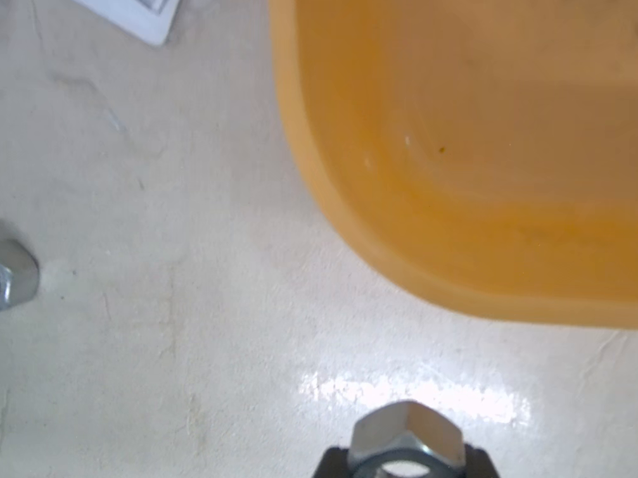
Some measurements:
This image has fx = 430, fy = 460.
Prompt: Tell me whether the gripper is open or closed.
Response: The gripper appears to be closed on a silver nut, with a dark tip on either side of it.

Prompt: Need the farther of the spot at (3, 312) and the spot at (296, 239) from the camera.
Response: The spot at (3, 312)

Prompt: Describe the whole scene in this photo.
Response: A pale, scuffed surface with a bright patch of glare fills most of the view, and part of a yellow-orange plastic tray or bin sits at the upper right. A silver hex nut is at the bottom edge between dark gripper tips, and another silver metal piece that looks like a nut is cut off by the left edge. The corner of a white object peeks in at the top left.

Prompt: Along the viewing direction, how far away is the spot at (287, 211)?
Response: 16.7 cm

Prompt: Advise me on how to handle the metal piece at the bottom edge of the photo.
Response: Hold it firmly by its opposite flat sides so that it doesn't twist or slip.

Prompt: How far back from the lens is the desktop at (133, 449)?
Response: 20.8 cm

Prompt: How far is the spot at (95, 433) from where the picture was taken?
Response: 21.1 cm

